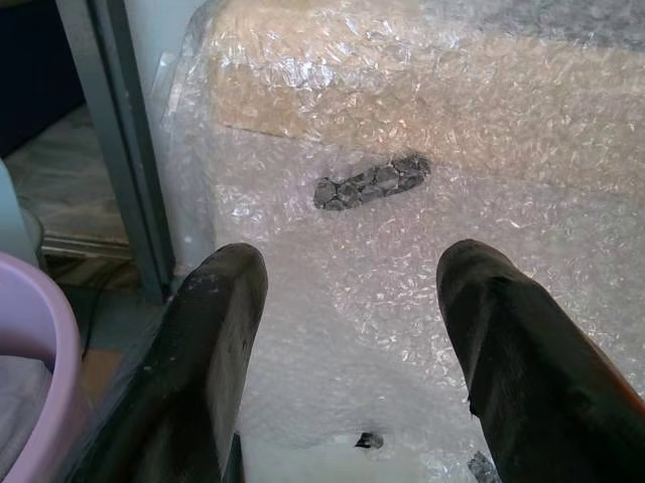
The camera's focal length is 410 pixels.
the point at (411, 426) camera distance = 0.281 metres
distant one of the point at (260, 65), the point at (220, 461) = the point at (260, 65)
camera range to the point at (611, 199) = 0.175 metres
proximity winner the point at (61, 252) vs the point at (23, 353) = the point at (23, 353)
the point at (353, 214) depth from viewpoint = 0.207 metres
